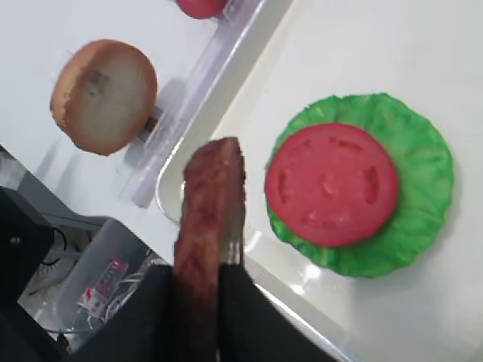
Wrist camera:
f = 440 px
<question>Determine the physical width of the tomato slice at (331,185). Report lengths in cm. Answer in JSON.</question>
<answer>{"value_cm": 8.4}</answer>
